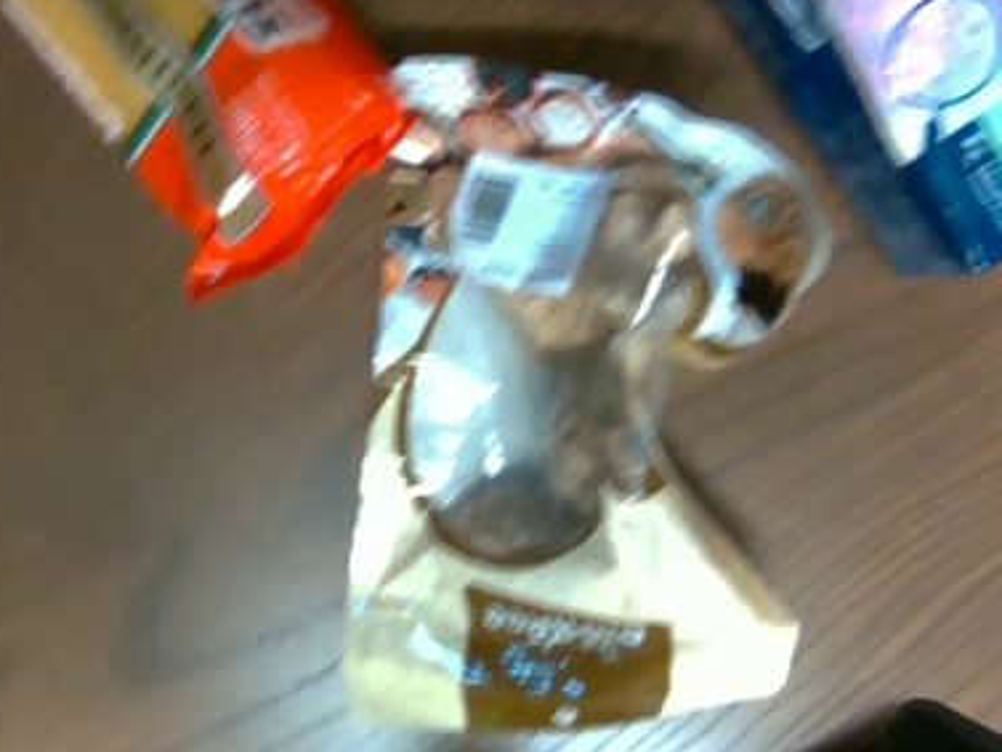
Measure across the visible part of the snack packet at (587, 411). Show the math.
True span ≈ 20.2 cm
Endpoints: (563, 725), (613, 89)
Span in pixels = √((613 − 563)² + (725 − 89)²) = 638 px
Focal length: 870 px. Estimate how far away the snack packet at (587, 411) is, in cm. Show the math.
Depth = focal length × true span ÷ span in pixels = 870 × 20.2 ÷ 638 = 27.5 cm
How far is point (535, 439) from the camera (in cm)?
28.0
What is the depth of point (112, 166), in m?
0.286
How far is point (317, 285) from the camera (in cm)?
29.1
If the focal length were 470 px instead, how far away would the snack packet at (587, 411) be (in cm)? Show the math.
Depth = focal length × true span ÷ span in pixels = 470 × 20.2 ÷ 638 = 14.9 cm
